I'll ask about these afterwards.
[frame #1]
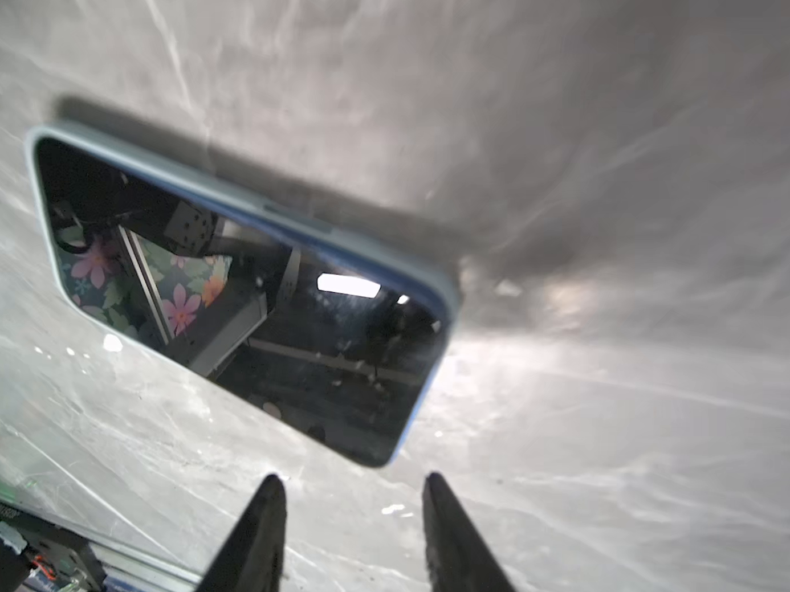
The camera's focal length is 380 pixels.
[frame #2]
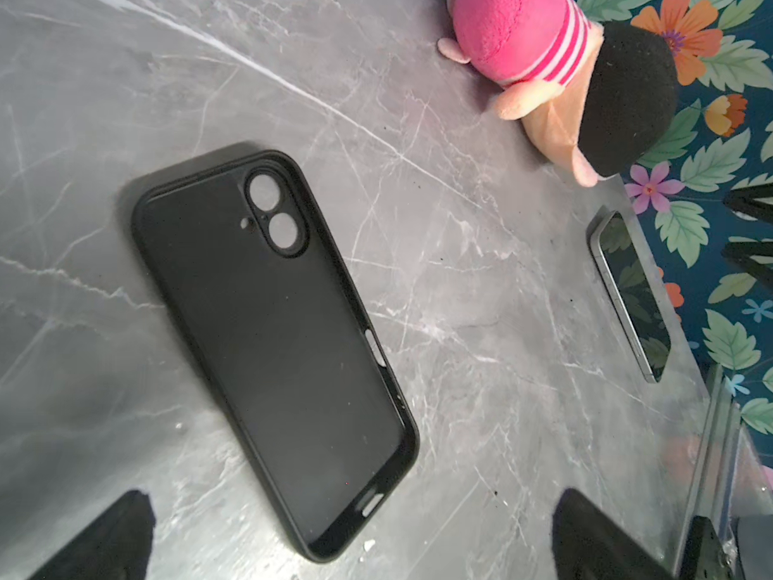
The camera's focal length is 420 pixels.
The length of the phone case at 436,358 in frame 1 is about 149 millimeters.
